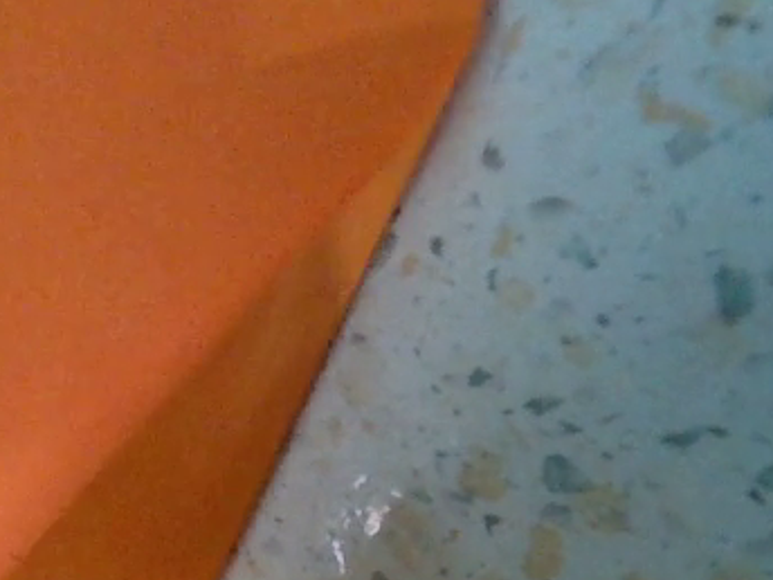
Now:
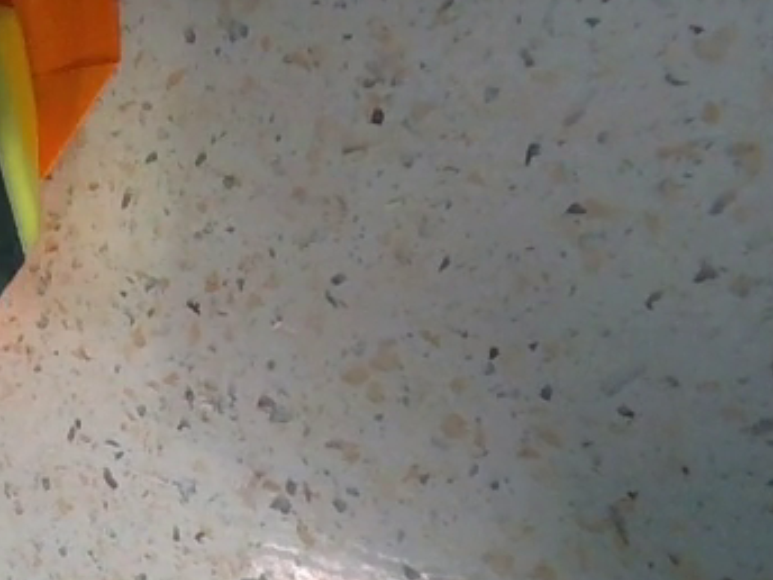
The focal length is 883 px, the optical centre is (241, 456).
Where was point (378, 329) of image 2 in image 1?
out of view
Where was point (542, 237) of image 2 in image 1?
out of view
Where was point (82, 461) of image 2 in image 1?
out of view
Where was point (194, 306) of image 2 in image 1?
out of view
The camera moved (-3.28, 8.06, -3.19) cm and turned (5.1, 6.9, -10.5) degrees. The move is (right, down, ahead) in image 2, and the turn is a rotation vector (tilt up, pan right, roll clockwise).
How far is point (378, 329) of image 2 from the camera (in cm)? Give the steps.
Match in image 1: out of view, so can't triangulate
Depth ~ 12.3 cm
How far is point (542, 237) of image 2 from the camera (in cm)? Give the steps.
Match in image 1: out of view, so can't triangulate
Depth ~ 10.8 cm
